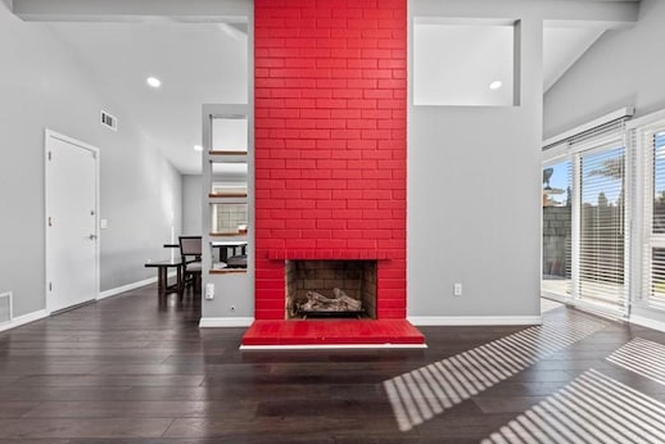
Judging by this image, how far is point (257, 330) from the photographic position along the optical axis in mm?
3226

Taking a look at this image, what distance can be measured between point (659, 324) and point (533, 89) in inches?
98.9

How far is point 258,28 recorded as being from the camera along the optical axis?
12.1ft

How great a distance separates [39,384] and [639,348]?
4265 millimetres

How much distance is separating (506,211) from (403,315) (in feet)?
4.71

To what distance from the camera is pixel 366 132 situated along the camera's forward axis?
12.1ft

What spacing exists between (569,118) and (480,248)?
241 cm

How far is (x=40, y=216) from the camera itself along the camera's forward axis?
4015 millimetres

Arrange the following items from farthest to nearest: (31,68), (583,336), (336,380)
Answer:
(31,68) → (583,336) → (336,380)

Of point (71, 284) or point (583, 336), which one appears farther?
point (71, 284)

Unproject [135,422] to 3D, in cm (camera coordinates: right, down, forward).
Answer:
(-96, 98, 182)

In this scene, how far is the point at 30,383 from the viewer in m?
2.29

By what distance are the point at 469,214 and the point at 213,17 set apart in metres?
3.14

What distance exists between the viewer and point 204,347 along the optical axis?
3.01 m

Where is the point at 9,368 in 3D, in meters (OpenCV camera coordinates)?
(-2.18, 0.99, 2.52)

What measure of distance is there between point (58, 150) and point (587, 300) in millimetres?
6368

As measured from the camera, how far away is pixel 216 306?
3.64 m

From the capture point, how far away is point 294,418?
6.09 feet

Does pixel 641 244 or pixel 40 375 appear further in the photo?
pixel 641 244

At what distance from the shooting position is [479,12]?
151 inches

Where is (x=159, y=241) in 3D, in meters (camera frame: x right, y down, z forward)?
(-3.44, 0.40, 7.54)

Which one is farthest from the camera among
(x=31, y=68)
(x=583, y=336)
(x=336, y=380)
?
(x=31, y=68)
